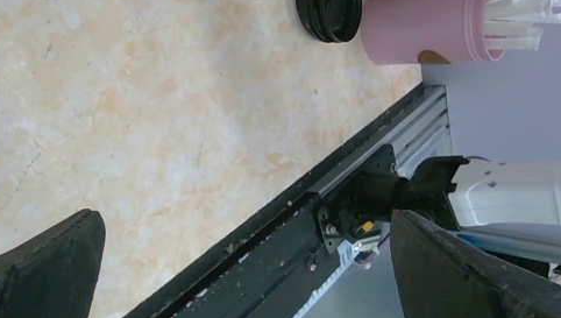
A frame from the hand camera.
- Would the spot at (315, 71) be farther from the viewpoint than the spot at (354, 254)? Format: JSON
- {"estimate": false}
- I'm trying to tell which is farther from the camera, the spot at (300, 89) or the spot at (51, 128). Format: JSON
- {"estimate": "spot at (300, 89)"}
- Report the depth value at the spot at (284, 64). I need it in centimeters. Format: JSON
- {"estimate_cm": 57.0}
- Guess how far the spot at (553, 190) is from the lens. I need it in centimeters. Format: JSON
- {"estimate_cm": 51.9}
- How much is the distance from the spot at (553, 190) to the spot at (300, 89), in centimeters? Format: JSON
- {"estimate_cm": 28.4}
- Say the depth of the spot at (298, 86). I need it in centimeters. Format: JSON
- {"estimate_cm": 59.1}
